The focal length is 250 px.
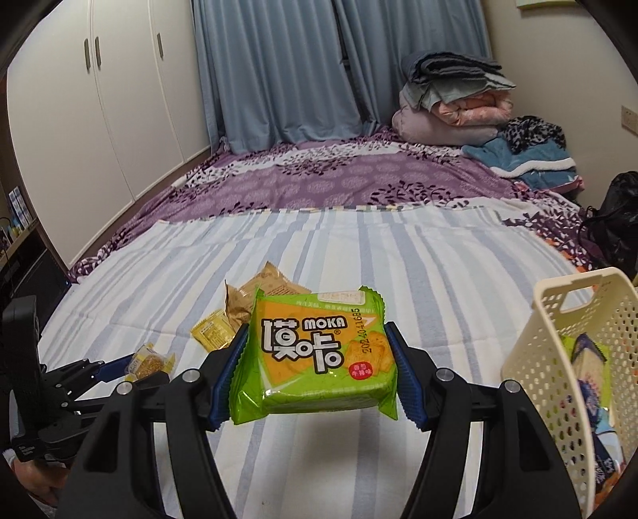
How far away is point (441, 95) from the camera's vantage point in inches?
33.36

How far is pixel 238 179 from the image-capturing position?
101.0cm

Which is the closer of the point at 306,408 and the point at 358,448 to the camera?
the point at 306,408

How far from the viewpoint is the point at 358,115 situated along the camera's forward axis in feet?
3.913

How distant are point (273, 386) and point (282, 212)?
0.642 metres

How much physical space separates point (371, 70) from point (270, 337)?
151.2 centimetres

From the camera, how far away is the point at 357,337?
10.2 centimetres

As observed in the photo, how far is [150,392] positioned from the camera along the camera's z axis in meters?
0.064

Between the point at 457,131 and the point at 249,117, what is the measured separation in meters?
1.174

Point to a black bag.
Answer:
[618,216]

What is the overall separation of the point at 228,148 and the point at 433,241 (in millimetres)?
1468

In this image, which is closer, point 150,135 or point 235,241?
point 235,241

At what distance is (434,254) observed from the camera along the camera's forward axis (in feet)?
1.187

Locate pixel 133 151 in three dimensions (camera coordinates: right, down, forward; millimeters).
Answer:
(-827, -498, 781)

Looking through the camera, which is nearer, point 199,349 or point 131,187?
point 199,349

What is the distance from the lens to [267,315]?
0.109 metres

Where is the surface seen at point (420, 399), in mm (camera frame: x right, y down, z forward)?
(33, 44, 65)

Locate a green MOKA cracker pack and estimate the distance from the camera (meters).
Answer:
[315,359], 0.094 meters

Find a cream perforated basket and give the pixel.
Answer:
(558, 359)

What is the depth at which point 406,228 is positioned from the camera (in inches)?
17.89
